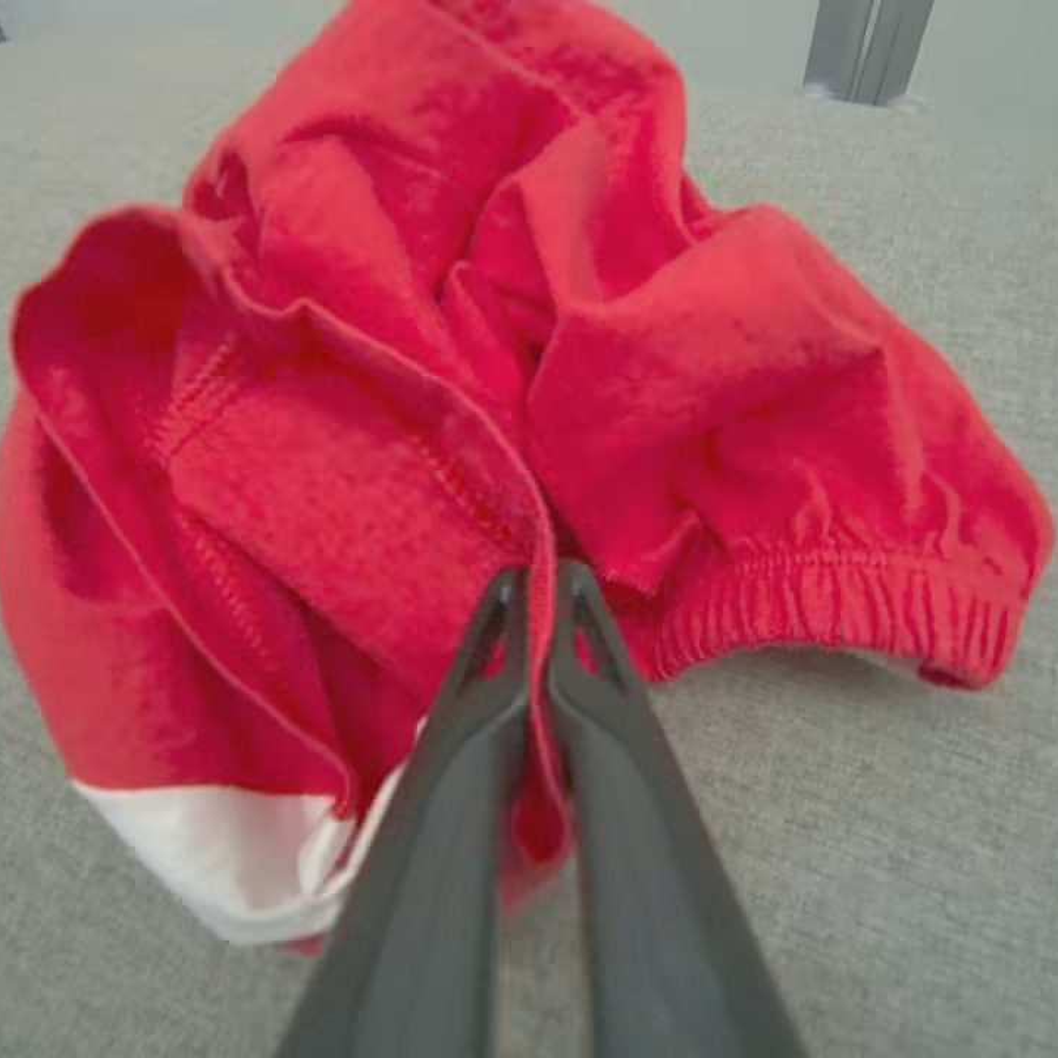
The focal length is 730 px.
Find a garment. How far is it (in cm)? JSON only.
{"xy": [394, 368], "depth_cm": 11.1}
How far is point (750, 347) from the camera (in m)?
0.118
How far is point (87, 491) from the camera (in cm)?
11.9
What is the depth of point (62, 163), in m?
0.302
